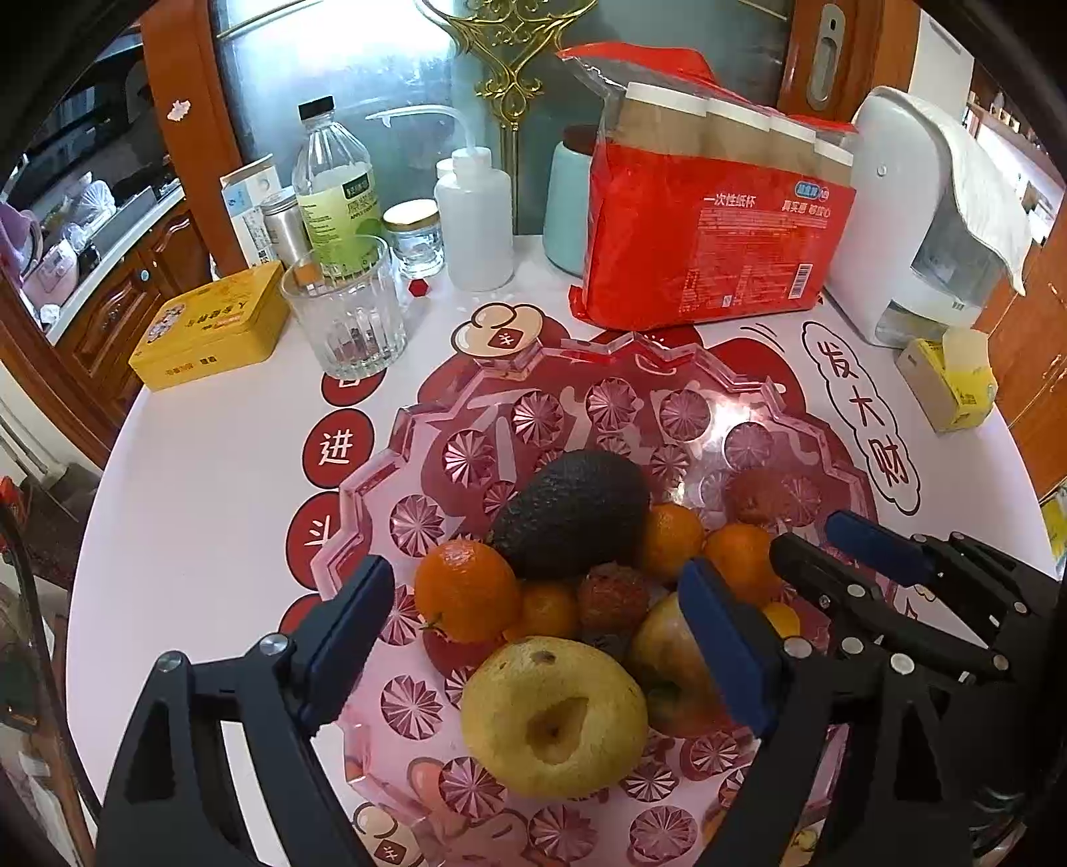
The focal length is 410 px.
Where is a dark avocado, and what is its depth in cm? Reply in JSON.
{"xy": [579, 513], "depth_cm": 17.3}
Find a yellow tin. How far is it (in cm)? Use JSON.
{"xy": [227, 323], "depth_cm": 27.1}
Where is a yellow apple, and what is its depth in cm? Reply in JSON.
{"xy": [553, 717], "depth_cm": 12.1}
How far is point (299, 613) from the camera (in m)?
0.199
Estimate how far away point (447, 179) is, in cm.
27.2
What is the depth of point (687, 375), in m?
0.216
